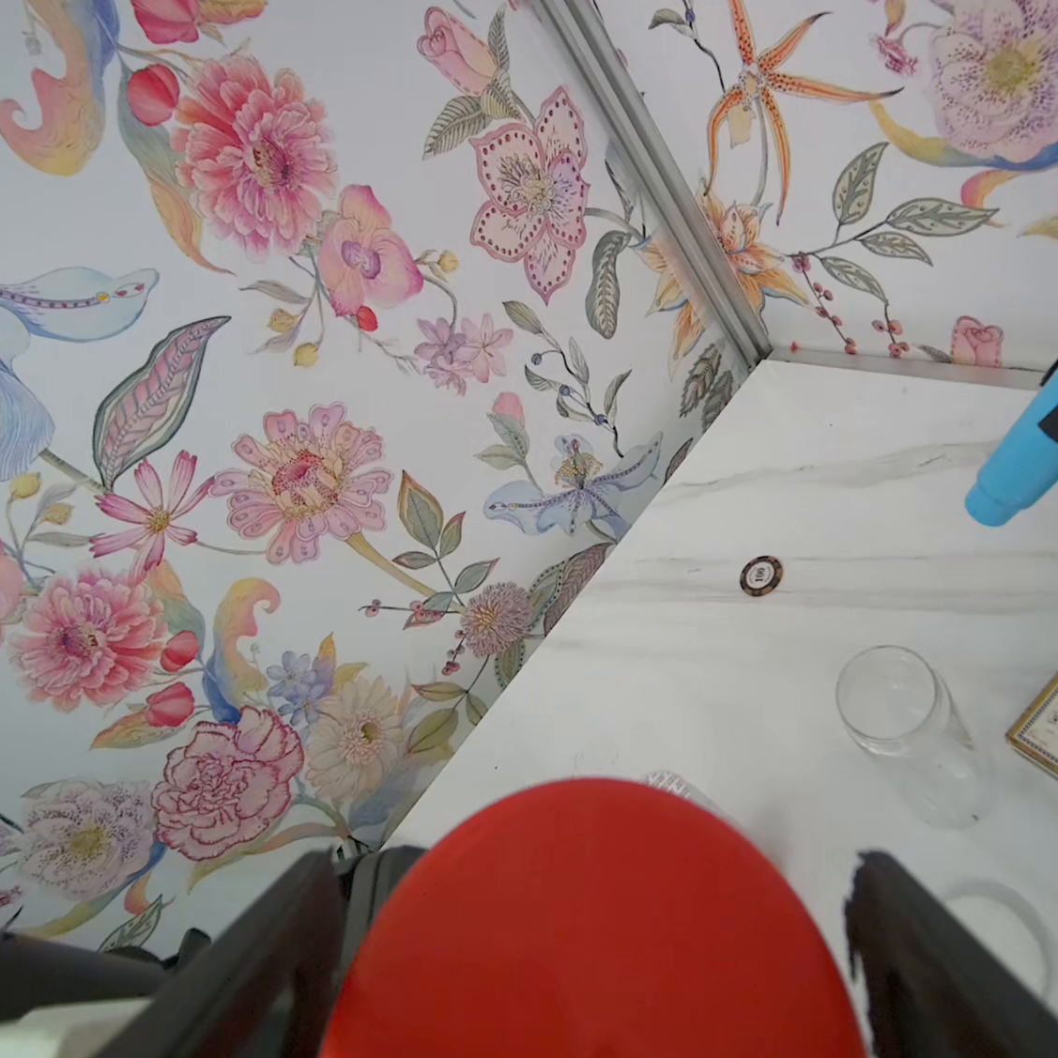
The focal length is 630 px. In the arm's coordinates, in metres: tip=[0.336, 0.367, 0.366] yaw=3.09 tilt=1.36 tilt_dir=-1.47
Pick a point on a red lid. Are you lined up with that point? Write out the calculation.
Red lid: at (593, 973)
Where the gripper would land if lowered vertically: (598, 899)
Gap right in the image ≈ 0.010 m
Gap up in the image ≈ -0.014 m
Image right, in the arm's axes = (cos(yaw), sin(yaw)) = (cos(3.09), sin(3.09)) = (-0.999, 0.052)
Image up, in the arm's axes = (-sin(yaw), cos(yaw)) = (-0.052, -0.999)
Move = gap right × image right + gap up × image up = 0.010 × (-0.999, 0.052) + (-0.014) × (-0.052, -0.999) = (-0.009, 0.015) m
Goal = tip + move = (0.336, 0.367) + (-0.009, 0.015) = (0.327, 0.382) m
Distance to move = √((-0.009)² + 0.015²) = 0.017 m
Lined up (within 0.02 m)? 0.017 < 0.02, so yes
